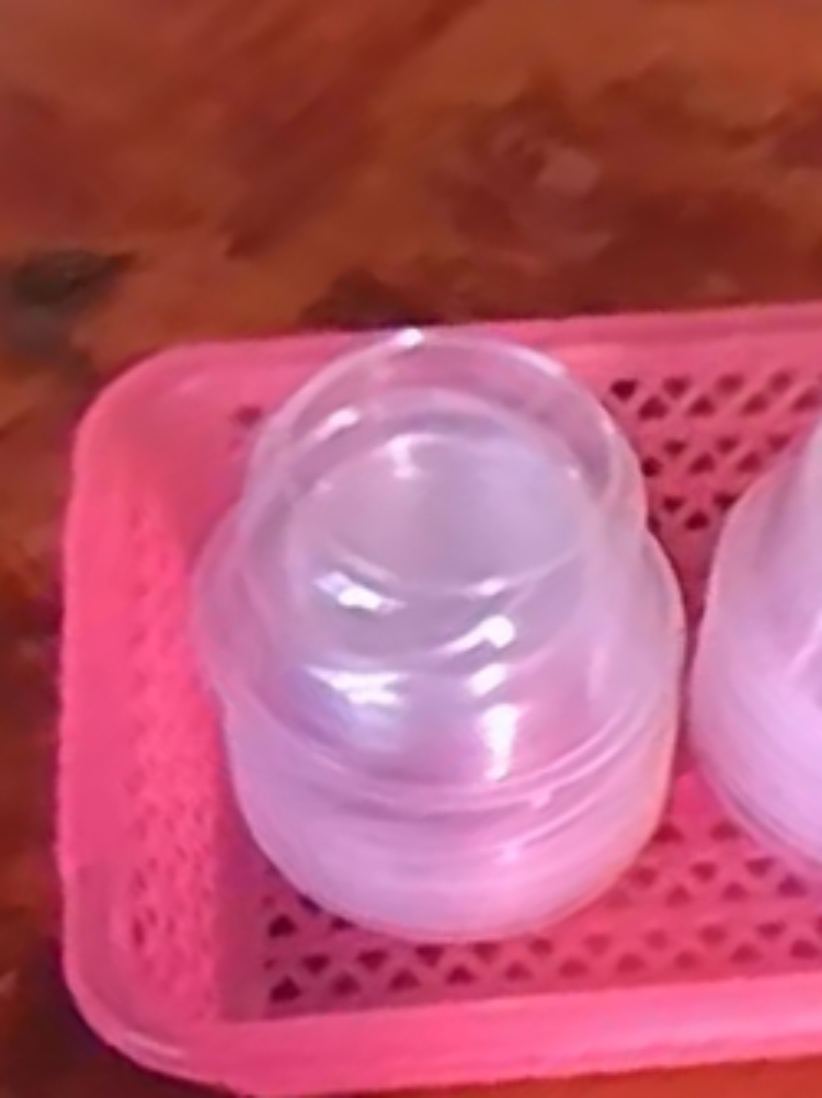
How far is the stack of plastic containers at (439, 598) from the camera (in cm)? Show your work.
Endpoints: (439, 329), (439, 942)
True span ≈ 15.3 cm
Apparent span = 942 − 329 = 613 px
Focal length ≈ 2220 px
Distance = focal length × true span ÷ apparent span = 2220 × 15.3 ÷ 613 = 55.4 cm
